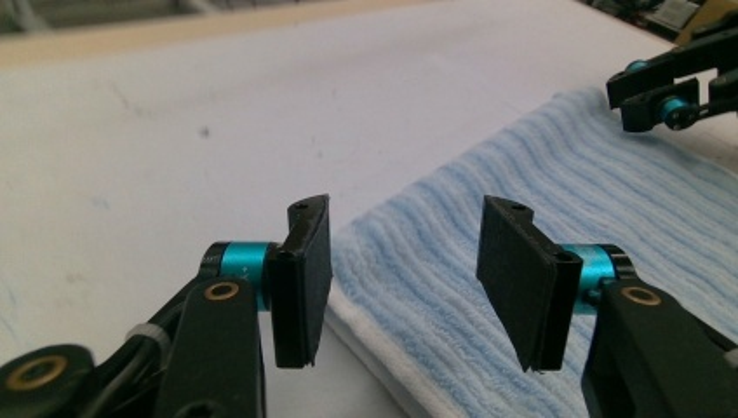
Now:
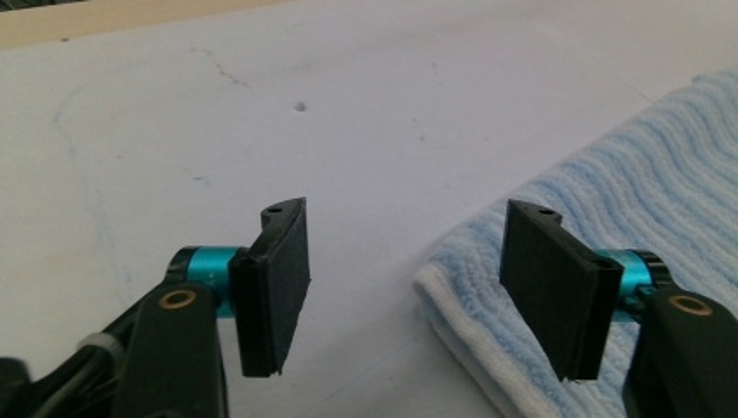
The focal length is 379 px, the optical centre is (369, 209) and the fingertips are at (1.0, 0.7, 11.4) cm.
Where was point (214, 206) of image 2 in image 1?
[114, 226]
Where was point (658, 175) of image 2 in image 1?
[521, 172]
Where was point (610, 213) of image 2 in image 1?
[479, 205]
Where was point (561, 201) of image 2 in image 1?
[433, 197]
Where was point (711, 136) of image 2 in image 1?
[565, 141]
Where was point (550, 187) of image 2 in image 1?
[425, 186]
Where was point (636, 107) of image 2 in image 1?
[508, 119]
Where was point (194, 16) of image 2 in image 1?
[100, 55]
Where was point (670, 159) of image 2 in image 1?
[531, 160]
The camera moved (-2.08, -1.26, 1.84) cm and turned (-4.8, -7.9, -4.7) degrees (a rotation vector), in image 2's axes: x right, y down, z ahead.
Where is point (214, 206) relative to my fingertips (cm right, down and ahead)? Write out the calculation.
Match in image 1: (114, 226)
Lens distortion: small
With the camera's turn undone = (114, 226) rotated by (4.8, 7.9, 4.7) degrees = (184, 177)
Parallax in x = 184 - 214 = -30 px
Pixels from centre = 184 - 369 = -185 px
Depth = (focal length * move right - pixels from centre * move ahead) / parallax = (379 * (-2.08) - (-185) * 1.84) / (-30) = (-788.32 - (-340.4)) / (-30) = -447.92 / (-30) = 14.9 cm
Right of the camera = (x - centre x) * depth / focal length = (214 - 369) * 14.9 / 379 = -6.1 cm
Down from the camera = (y - centre y) * depth / focal length = (206 - 209) * 14.9 / 379 = -0.1 cm
From the fingertips = (right, down, depth) - fingertips = (-6.1, -0.1, 14.9) - (1.0, 0.7, 11.4) = (-7.1, -0.8, 3.5) cm
Between the fingers? no
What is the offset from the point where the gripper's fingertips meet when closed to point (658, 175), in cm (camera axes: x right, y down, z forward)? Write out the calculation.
Match in image 1: (521, 172)
Lens distortion: small
With the camera's turn undone = (521, 172) rotated by (4.8, 7.9, 4.7) degrees = (592, 152)
Parallax in x = 592 - 658 = -66 px
Pixels from centre = 592 - 369 = 223 px
Depth = (focal length * move right - pixels from centre * move ahead) / parallax = (379 * (-2.08) - 223 * 1.84) / (-66) = (-788.32 - 410.32) / (-66) = -1198.64 / (-66) = 18.2 cm
Right of the camera: about 14.1 cm
Down from the camera: about -1.7 cm
From the fingertips = (right, down, depth) - fingertips = (14.1, -1.7, 18.2) - (1.0, 0.7, 11.4) = (13.1, -2.4, 6.8) cm
Between the fingers? no
